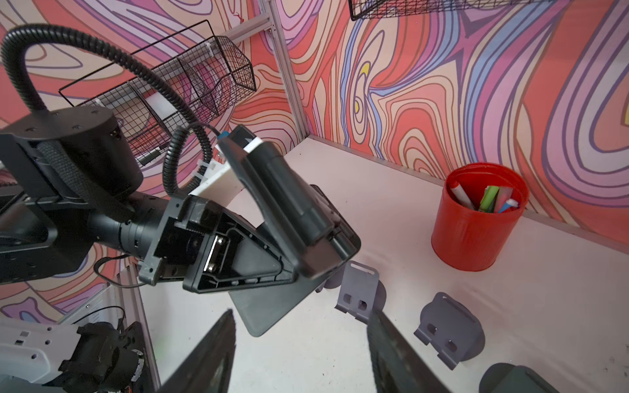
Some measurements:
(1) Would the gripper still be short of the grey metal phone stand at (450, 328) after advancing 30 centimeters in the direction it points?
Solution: no
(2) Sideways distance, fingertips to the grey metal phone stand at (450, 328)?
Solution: right 20.6 centimeters
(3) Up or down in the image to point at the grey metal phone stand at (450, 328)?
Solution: down
